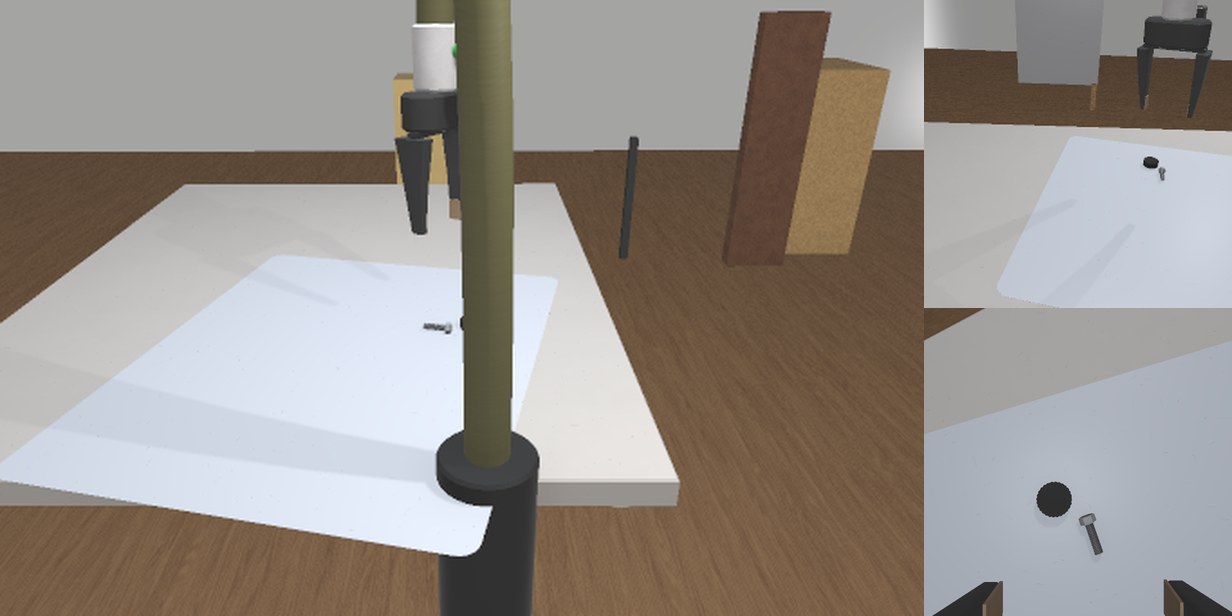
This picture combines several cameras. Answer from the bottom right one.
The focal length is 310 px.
Along where the gripper points, the separation between its tips and the bolt is 0.122 m.
In the pointing direction, the distance still to close between the jaws and the cap is 0.119 m.
The sideways correction needed to align the end effector with the bolt is 0.007 m right.
The side of the gripper that the cap is on is the left.
